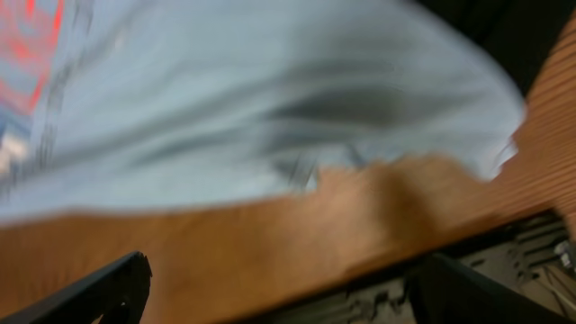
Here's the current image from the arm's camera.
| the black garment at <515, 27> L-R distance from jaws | 0.184 m to the right |
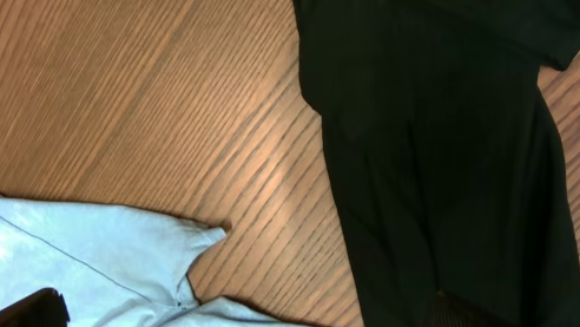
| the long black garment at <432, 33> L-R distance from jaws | 0.121 m to the right |
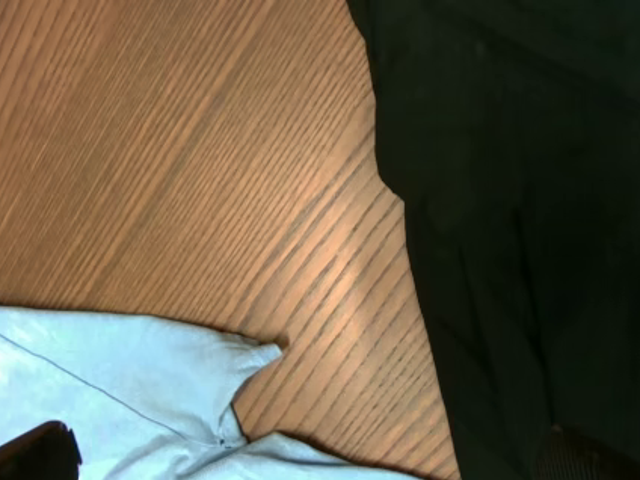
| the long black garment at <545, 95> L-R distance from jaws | 0.121 m to the right |
